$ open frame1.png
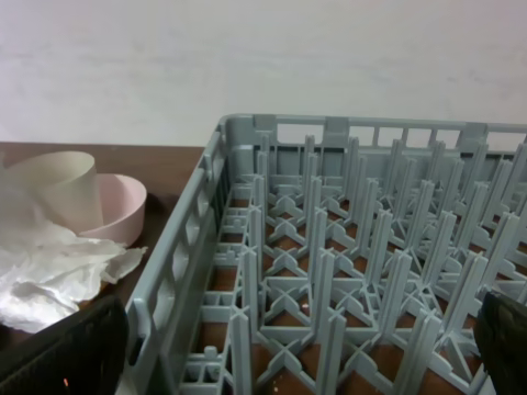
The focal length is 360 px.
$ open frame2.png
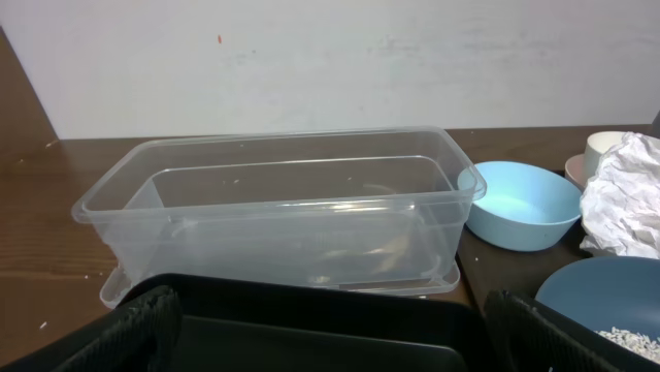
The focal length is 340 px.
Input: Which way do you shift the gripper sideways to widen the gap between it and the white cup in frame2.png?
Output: left
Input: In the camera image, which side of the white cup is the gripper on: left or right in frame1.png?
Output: right
